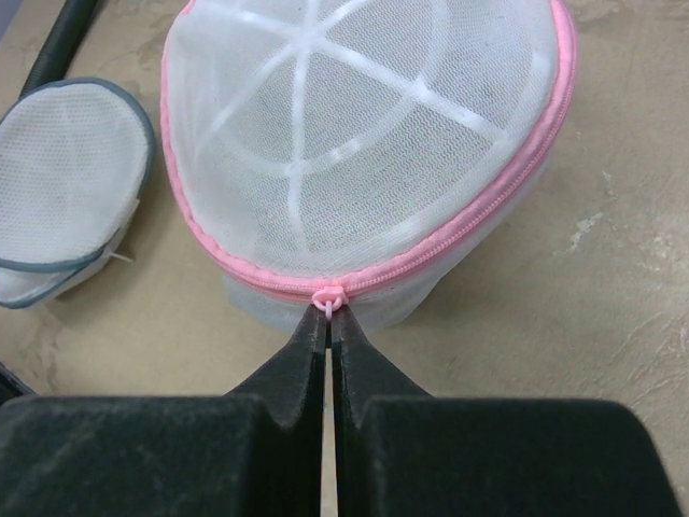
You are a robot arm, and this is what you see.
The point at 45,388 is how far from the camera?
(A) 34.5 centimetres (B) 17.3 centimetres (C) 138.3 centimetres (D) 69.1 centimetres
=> A
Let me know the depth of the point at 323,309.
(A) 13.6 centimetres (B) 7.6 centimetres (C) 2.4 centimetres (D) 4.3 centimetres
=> A
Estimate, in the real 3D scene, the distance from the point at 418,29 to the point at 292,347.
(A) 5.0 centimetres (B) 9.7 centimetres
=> B
